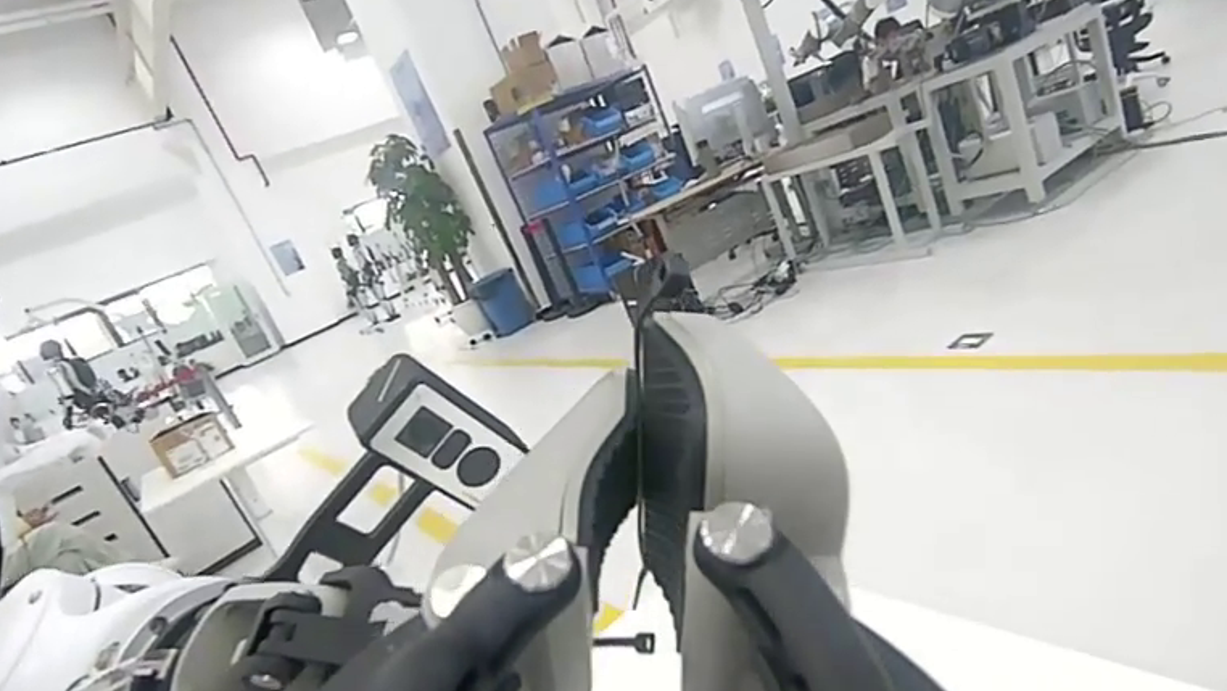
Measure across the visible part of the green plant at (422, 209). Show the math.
Physical size: about 112.2 cm
Edge pixels: (374, 151), (466, 263)
Apparent size = sqrt((466 - 374)^2 + (263 - 151)^2) = 145 px
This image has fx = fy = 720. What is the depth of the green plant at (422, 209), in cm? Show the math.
Depth = focal length * physical size / apparent size = 720 * 112.2 / 145 = 557.1 cm
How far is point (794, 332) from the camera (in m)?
3.421
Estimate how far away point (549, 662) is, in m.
0.083
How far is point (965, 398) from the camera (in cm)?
226.5
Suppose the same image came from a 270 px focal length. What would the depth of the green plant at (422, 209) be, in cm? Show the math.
Depth = focal length * physical size / apparent size = 270 * 112.2 / 145 = 208.9 cm
